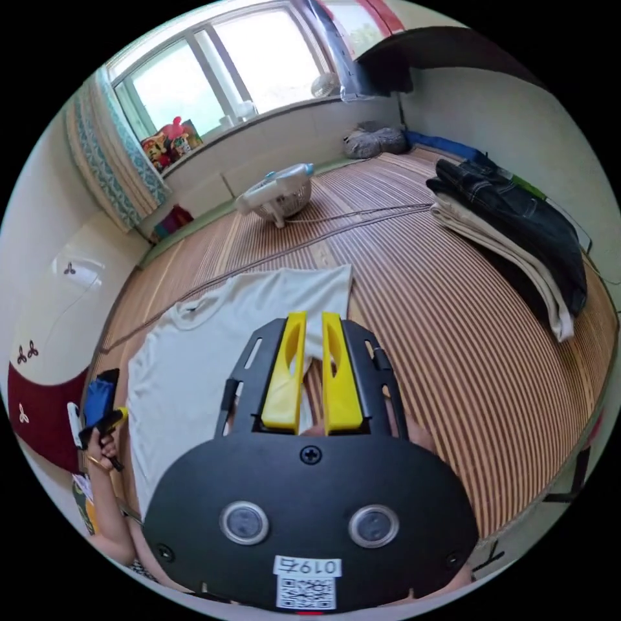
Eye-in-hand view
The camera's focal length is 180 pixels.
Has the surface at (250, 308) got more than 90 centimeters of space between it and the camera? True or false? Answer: False
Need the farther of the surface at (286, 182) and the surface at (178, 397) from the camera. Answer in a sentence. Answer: The surface at (286, 182) sits farther back.
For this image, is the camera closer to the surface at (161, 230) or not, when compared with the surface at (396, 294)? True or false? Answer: False
